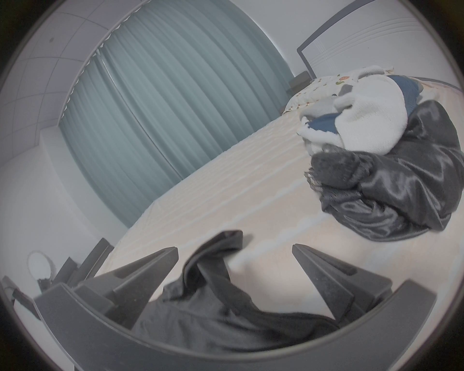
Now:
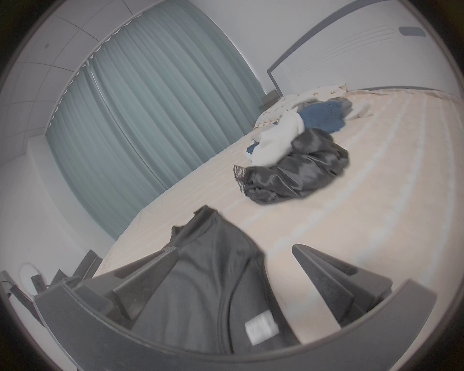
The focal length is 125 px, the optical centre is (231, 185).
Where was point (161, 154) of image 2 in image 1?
[177, 141]
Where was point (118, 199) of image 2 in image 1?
[131, 188]
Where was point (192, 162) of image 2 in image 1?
[210, 151]
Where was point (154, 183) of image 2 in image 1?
[169, 172]
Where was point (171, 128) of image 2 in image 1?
[188, 112]
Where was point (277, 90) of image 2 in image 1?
[309, 72]
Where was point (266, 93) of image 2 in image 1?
[295, 75]
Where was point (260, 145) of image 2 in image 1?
[351, 114]
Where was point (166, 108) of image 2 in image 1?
[182, 90]
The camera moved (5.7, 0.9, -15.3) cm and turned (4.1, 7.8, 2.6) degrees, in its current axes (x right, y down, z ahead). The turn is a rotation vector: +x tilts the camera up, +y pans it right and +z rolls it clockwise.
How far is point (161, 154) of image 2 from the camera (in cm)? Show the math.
In image 1: (177, 141)
Lens distortion: too large to triangulate
Estimated depth ≈ 132.0 cm
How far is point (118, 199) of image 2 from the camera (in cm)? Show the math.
In image 1: (131, 188)
Lens distortion: too large to triangulate
Estimated depth ≈ 140.4 cm
